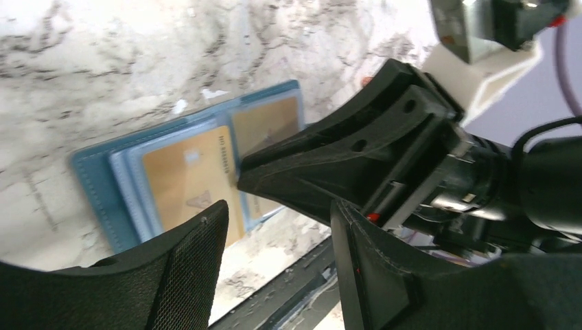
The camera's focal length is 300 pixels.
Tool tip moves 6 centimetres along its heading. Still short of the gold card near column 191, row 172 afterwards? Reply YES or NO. NO
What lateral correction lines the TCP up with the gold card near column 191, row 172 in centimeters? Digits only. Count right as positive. -5.2
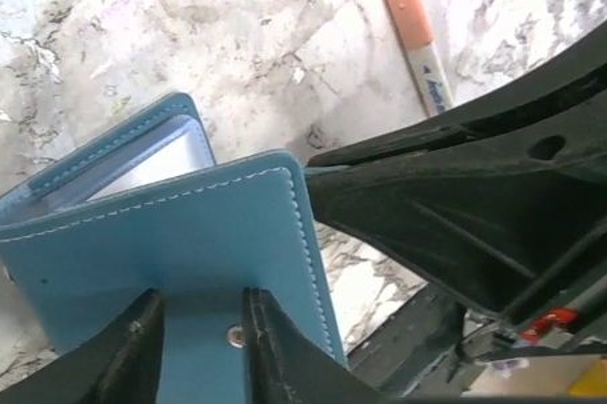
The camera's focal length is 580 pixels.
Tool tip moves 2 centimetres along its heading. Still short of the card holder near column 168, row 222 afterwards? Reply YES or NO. NO
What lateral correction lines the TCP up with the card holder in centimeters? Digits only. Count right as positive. -0.7
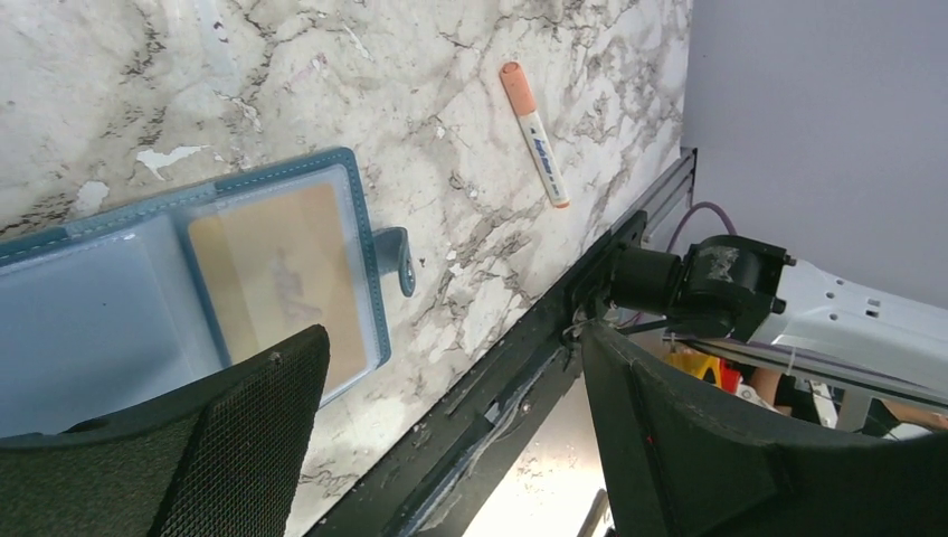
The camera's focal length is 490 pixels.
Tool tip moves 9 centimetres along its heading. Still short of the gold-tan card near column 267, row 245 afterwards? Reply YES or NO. NO
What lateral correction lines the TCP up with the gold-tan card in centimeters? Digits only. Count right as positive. -6.7
